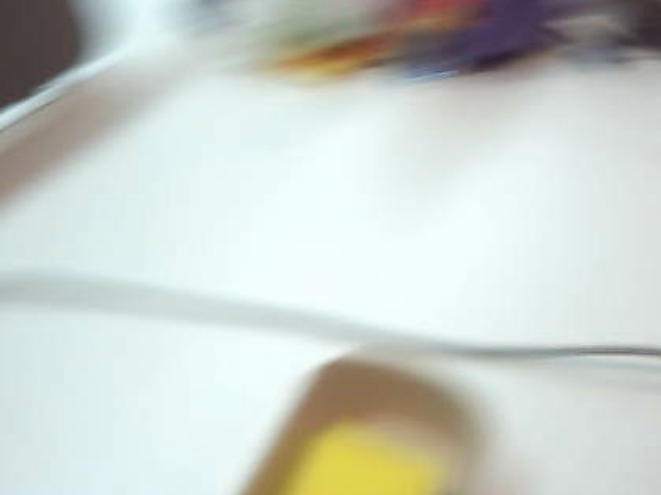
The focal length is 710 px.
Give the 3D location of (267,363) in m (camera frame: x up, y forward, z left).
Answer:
(-0.082, 0.498, 0.044)

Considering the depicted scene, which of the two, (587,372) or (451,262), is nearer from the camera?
(587,372)

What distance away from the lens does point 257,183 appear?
659 millimetres

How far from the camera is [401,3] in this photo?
0.76 metres

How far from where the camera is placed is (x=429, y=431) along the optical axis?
0.43 meters

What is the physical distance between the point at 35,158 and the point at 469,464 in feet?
1.65

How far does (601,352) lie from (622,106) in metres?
0.35

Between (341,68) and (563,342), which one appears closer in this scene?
(563,342)

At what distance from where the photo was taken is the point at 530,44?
2.716ft

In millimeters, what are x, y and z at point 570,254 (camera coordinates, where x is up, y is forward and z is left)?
(-6, 585, -192)

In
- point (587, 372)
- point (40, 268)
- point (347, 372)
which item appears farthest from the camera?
point (40, 268)

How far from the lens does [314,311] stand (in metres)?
0.54

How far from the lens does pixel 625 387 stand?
0.48 m

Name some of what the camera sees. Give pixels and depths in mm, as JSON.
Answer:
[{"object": "paper lunch box", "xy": [463, 426], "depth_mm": 408}]

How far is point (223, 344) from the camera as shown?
51.2 centimetres

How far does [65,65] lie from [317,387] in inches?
20.17

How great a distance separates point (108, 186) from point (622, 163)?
1.561 ft

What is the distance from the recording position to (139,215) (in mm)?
624
